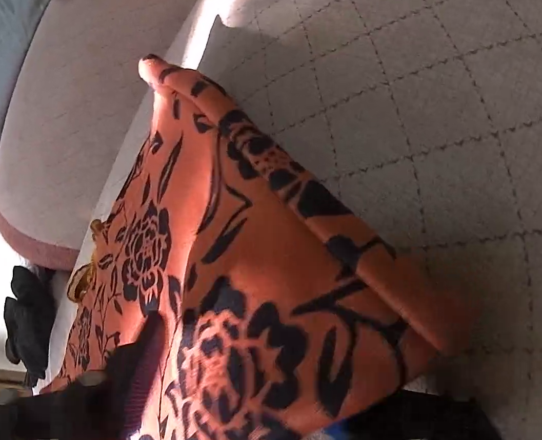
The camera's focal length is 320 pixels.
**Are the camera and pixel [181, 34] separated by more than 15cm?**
Yes

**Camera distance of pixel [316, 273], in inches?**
3.7in, roughly.

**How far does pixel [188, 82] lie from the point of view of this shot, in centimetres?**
16.3cm or so.

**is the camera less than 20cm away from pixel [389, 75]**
Yes

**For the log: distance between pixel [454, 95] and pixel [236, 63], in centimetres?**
Looks like 16.0cm.

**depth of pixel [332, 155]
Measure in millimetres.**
135mm, roughly.

